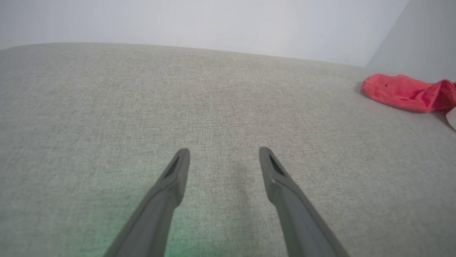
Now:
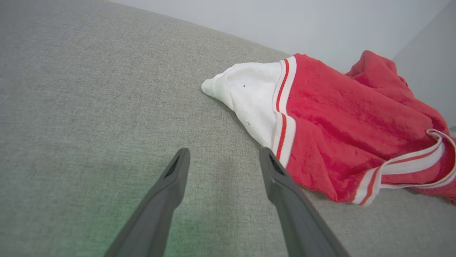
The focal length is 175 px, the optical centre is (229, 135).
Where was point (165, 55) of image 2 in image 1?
[133, 83]
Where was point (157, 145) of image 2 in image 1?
[119, 192]
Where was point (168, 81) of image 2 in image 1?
[134, 111]
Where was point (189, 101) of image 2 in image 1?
[159, 130]
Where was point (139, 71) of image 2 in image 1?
[101, 107]
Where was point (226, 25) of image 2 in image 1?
[206, 41]
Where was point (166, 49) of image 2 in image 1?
[134, 77]
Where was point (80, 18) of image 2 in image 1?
[45, 65]
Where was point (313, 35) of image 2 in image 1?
[296, 33]
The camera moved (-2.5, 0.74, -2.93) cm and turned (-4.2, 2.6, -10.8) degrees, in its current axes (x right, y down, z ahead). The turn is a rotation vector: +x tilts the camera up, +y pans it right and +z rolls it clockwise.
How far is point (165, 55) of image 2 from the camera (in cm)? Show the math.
Same point in image 1: (133, 83)
Lens distortion: small
With the camera's turn undone = (133, 83) rotated by (4.2, -2.6, 10.8) degrees = (133, 48)
Parallax in x = 133 - 165 = -32 px
Pixels from centre = 133 - 229 = -96 px
Depth = (focal length * move right - pixels from centre * move ahead) / parallax = (175 * (-2.5) - (-96) * (-2.93)) / (-32) = (-437.5 - 281.28) / (-32) = -718.78 / (-32) = 22.5 cm
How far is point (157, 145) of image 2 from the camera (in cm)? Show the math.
Same point in image 1: (119, 192)
Lens distortion: small
With the camera's turn undone = (119, 192) rotated by (4.2, -2.6, 10.8) degrees = (102, 157)
Parallax in x = 102 - 157 = -55 px
Pixels from centre = 102 - 229 = -127 px
Depth = (focal length * move right - pixels from centre * move ahead) / parallax = (175 * (-2.5) - (-127) * (-2.93)) / (-55) = (-437.5 - 372.11) / (-55) = -809.61 / (-55) = 14.7 cm
